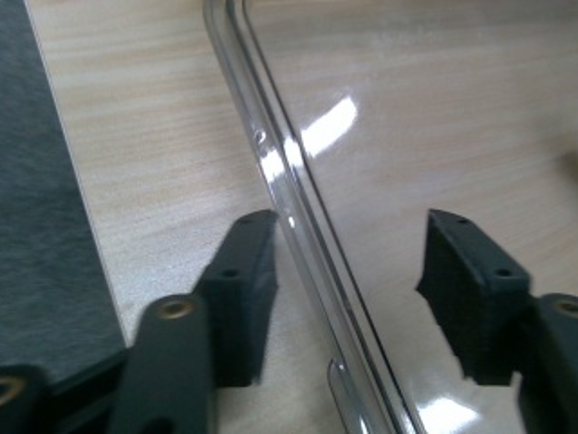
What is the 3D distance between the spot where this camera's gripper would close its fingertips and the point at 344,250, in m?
0.007

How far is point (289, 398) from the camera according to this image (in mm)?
97

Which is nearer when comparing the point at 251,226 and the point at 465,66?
the point at 251,226

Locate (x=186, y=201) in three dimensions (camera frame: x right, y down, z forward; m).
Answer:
(-0.029, -0.004, 0.113)

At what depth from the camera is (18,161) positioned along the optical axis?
76.0 centimetres

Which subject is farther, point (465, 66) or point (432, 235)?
point (465, 66)

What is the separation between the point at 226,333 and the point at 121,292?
0.137 ft

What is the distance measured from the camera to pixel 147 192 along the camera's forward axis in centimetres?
11.1

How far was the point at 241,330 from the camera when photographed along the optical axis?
0.070 metres

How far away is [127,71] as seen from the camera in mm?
126

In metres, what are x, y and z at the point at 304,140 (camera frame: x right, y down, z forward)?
(0.005, -0.026, 0.133)

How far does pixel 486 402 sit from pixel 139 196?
11.4cm

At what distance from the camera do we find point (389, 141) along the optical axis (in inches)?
5.62

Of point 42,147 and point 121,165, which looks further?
point 42,147

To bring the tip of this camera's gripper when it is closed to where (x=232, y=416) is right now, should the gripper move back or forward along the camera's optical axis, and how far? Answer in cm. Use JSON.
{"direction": "back", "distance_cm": 2.1}

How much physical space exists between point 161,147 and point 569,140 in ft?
0.589

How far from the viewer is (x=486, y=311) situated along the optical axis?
0.215ft

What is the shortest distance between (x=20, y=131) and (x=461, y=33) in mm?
854

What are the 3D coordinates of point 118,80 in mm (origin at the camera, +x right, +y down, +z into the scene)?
(-52, -42, 124)

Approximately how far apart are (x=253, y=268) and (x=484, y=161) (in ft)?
0.395

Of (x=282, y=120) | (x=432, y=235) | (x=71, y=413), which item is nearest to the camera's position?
(x=71, y=413)

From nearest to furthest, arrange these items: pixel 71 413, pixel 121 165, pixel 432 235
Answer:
pixel 71 413 → pixel 432 235 → pixel 121 165

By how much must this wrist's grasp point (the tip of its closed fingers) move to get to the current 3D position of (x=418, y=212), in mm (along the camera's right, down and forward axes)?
(28, -9, 20)

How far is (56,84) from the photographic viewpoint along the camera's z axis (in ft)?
0.389

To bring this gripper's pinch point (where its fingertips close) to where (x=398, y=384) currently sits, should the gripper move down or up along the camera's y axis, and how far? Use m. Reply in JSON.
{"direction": "down", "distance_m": 0.038}

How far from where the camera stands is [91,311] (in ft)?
2.254
